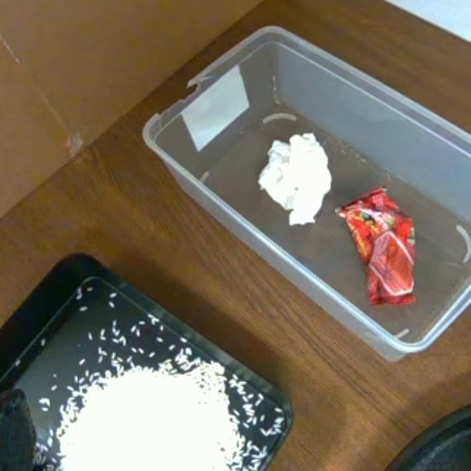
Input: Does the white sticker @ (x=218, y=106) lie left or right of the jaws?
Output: left
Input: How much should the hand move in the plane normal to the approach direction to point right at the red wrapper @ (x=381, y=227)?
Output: right by 4.1 inches, then down by 4.3 inches
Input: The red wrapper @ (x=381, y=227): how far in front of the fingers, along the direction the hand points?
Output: roughly 13.4 inches
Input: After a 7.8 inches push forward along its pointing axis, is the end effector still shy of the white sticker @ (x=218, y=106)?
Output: yes
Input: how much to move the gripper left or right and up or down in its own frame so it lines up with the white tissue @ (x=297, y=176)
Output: right by 1.1 inches, then down by 2.9 inches
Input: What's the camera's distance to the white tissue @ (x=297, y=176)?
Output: roughly 18.6 inches
